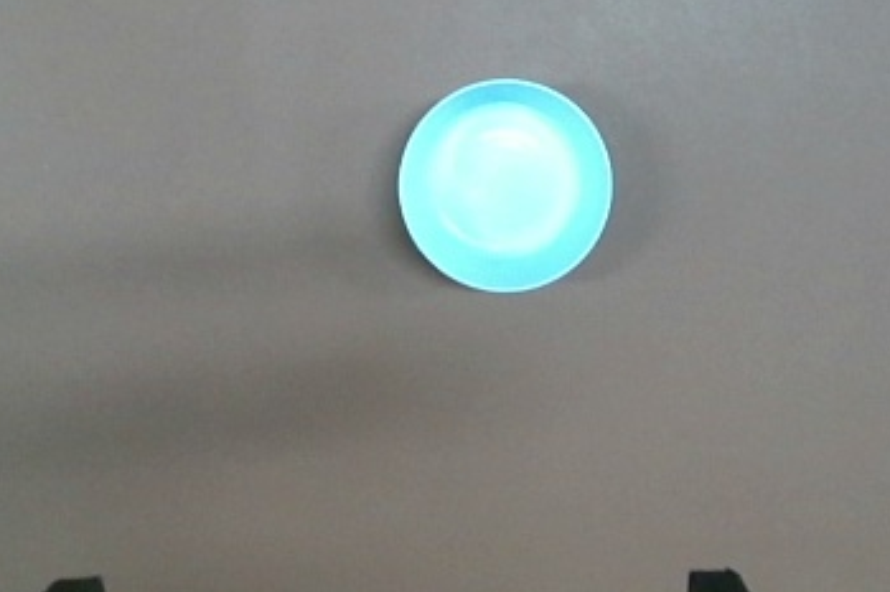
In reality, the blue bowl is 124 mm wide.
